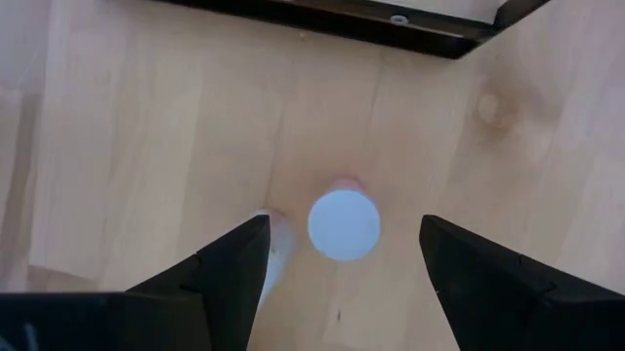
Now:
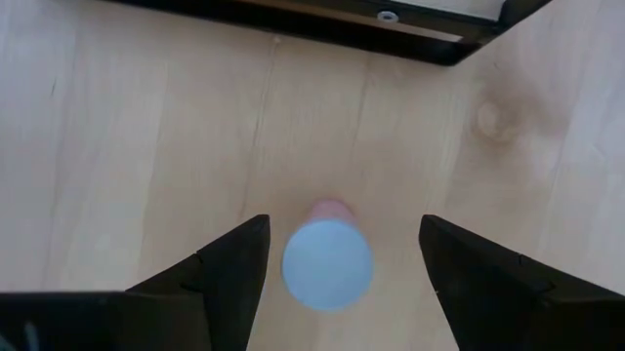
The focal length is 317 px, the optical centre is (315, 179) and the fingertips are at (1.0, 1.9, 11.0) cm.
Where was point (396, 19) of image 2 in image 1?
[406, 21]
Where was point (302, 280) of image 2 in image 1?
[324, 237]
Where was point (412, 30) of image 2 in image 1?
[421, 28]
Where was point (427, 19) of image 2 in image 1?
[432, 21]
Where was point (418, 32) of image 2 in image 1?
[427, 30]
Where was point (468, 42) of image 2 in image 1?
[470, 39]
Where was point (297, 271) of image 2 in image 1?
[320, 230]
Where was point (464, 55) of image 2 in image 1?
[467, 50]
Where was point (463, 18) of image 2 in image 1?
[463, 21]
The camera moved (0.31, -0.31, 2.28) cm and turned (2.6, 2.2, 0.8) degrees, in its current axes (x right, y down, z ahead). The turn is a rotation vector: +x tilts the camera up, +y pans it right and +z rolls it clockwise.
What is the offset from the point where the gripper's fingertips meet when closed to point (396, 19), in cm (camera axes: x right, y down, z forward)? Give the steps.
In image 1: (406, 21)
Lens distortion: small
Corrected for the turn = (406, 21) rotated by (-2.6, -2.2, -0.8) degrees = (389, 39)
Shift in y = 39 - 19 = 20 px
Pixels from centre = 39 - 179 = -140 px
Depth = (focal length * move down - pixels from centre * move ahead) / shift = (317 * (-0.31) - (-140) * 2.28) / 20 = (-98.27 - (-319.2)) / 20 = 220.93 / 20 = 11.0 cm
Right of the camera = (x - centre x) * depth / focal length = (396 - 315) * 11.0 / 317 = 2.8 cm
Down from the camera = (y - centre y) * depth / focal length = (19 - 179) * 11.0 / 317 = -5.6 cm
Offset = (right, down, depth) - fingertips = (2.8, -5.6, 11.0) - (1.0, 1.9, 11.0) = (1.8, -7.5, 0.0) cm
Between the fingers? no
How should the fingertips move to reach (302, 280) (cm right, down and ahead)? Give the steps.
In image 1: (324, 237)
Lens distortion: small
Corrected for the turn = (324, 237) rotated by (-2.6, -2.2, -0.8) degrees = (313, 252)
Shift in y = 252 - 280 = -28 px
Pixels from centre = 252 - 179 = 73 px
Depth = (focal length * move down - pixels from centre * move ahead) / shift = (317 * (-0.31) - 73 * 2.28) / (-28) = (-98.27 - 166.44) / (-28) = -264.71 / (-28) = 9.5 cm
Right of the camera = (x - centre x) * depth / focal length = (302 - 315) * 9.5 / 317 = -0.4 cm
Down from the camera = (y - centre y) * depth / focal length = (280 - 179) * 9.5 / 317 = 3.0 cm
Offset = (right, down, depth) - fingertips = (-0.4, 3.0, 9.5) - (1.0, 1.9, 11.0) = (-1.4, 1.1, -1.5) cm
Between the fingers? yes
